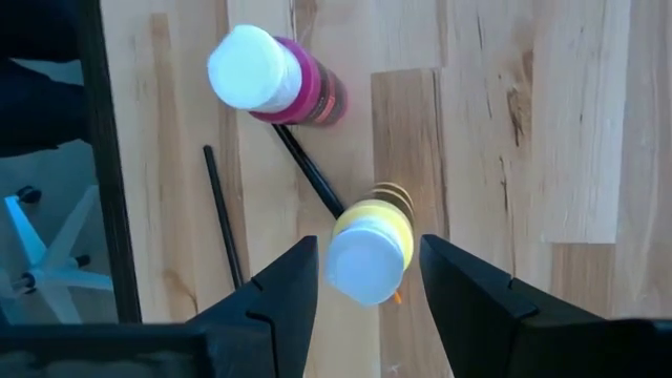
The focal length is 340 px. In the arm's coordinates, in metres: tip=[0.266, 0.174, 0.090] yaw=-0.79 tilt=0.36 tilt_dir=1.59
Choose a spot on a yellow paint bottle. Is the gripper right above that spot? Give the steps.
Yellow paint bottle: at (370, 253)
Where the gripper would land: (376, 245)
Error right in the image ≈ -0.001 m
Error up in the image ≈ -0.003 m
Image right, in the arm's axes = (cos(yaw), sin(yaw)) = (cos(-0.79), sin(-0.79)) = (0.704, -0.710)
Image up, in the arm's axes = (-sin(yaw), cos(yaw)) = (0.710, 0.704)
Move = error right × image right + error up × image up = -0.001 × (0.704, -0.710) + (-0.003) × (0.710, 0.704) = (-0.003, -0.001) m
New position = tip + move = (0.266, 0.174) + (-0.003, -0.001) = (0.263, 0.173) m
Length of the move = √((-0.003)² + (-0.001)²) = 0.003 m
Lined up (within 0.02 m)? 0.003 < 0.02, so yes
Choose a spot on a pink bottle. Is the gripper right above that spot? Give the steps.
Pink bottle: at (271, 82)
Where the gripper would land: (376, 245)
Error right in the image ≈ -0.035 m
Error up in the image ≈ 0.053 m
Image right, in the arm's axes = (cos(yaw), sin(yaw)) = (cos(-0.79), sin(-0.79)) = (0.704, -0.710)
Image up, in the arm's axes = (-sin(yaw), cos(yaw)) = (0.710, 0.704)
Move = error right × image right + error up × image up = -0.035 × (0.704, -0.710) + 0.053 × (0.710, 0.704) = (0.013, 0.062) m
New position = tip + move = (0.266, 0.174) + (0.013, 0.062) = (0.279, 0.236) m
Length of the move = √(0.013² + 0.062²) = 0.063 m
Lined up (within 0.02 m)? 0.063 ≥ 0.02, so no
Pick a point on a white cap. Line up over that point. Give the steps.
White cap: at (253, 64)
Where the gripper would land: (376, 245)
Error right in the image ≈ -0.040 m
Error up in the image ≈ 0.059 m
Image right, in the arm's axes = (cos(yaw), sin(yaw)) = (cos(-0.79), sin(-0.79)) = (0.704, -0.710)
Image up, in the arm's axes = (-sin(yaw), cos(yaw)) = (0.710, 0.704)
Move = error right × image right + error up × image up = -0.040 × (0.704, -0.710) + 0.059 × (0.710, 0.704) = (0.014, 0.070) m
New position = tip + move = (0.266, 0.174) + (0.014, 0.070) = (0.280, 0.244) m
Length of the move = √(0.014² + 0.070²) = 0.071 m
Lined up before the move (within 0.02 m)? 0.071 ≥ 0.02, so no
